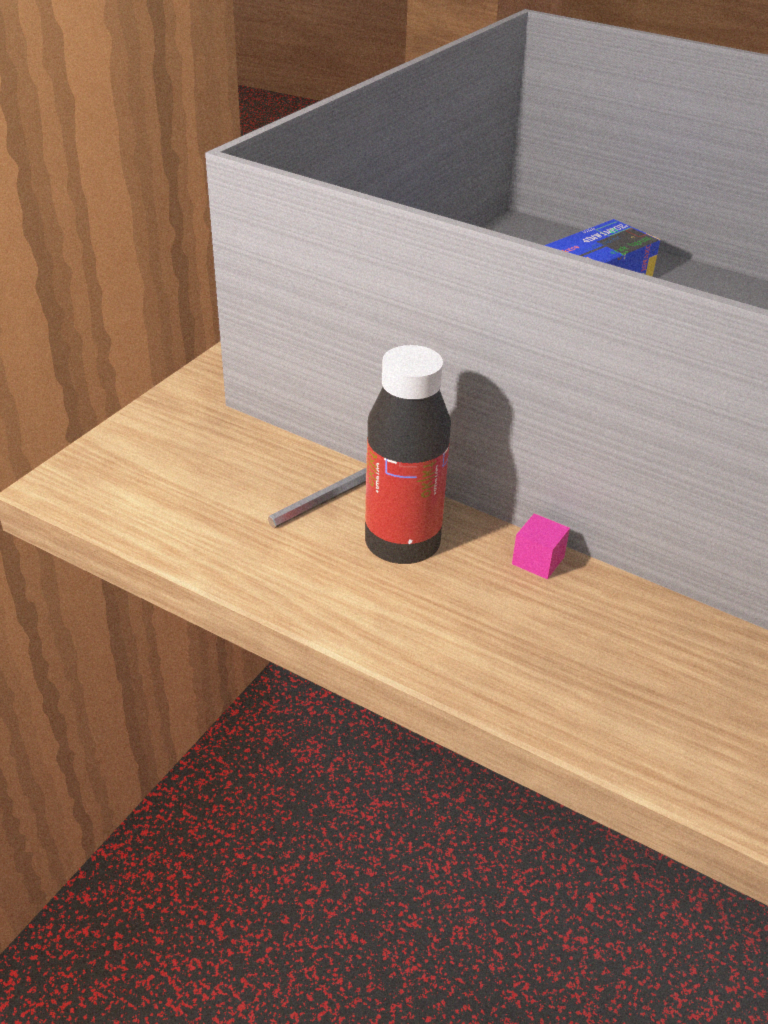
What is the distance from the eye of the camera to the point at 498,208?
0.925 m

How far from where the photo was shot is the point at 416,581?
0.559m

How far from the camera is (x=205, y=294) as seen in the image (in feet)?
4.035

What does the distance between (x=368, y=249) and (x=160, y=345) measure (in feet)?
2.261

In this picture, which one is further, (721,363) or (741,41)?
(741,41)

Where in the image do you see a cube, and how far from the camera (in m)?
[540, 546], 0.553 m

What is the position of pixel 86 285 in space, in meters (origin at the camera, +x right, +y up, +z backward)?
(-0.305, 0.232, -1.050)

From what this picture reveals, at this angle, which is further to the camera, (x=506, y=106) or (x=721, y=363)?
(x=506, y=106)

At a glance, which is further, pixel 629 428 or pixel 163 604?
pixel 163 604

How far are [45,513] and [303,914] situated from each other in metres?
0.979

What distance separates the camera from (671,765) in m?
0.470

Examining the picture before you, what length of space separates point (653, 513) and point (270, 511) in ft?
0.713

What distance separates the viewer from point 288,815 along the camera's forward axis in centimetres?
151.8

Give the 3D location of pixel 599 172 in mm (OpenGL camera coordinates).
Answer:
(183, 289, -873)

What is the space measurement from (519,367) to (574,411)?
3.7 cm

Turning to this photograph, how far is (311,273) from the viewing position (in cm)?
58.1

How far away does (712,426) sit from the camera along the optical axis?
0.493m

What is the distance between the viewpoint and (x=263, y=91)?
13.271ft
